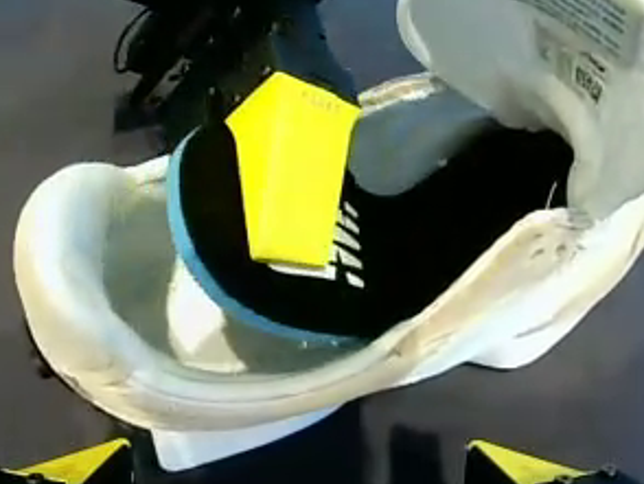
Work out how far the lifted tongue @ (550, 22) is from the camera's viewpoint.
A) 39 mm B) 85 mm
Answer: B
In terms of distance from the camera, does point (599, 351) exceed point (250, 77)?
A) No B) Yes
Answer: B
Determine whether the insole @ (318, 296) is located at a distance greater than 50 mm from the camera.
A) Yes B) No
Answer: A
Tell me how far into the scene point (318, 316) sits, measured from the camera.
A) 104 mm B) 62 mm C) 37 mm
Answer: A
Which would the camera see as farther away: point (465, 75) or point (465, 290)?
A) point (465, 75) B) point (465, 290)
Answer: A
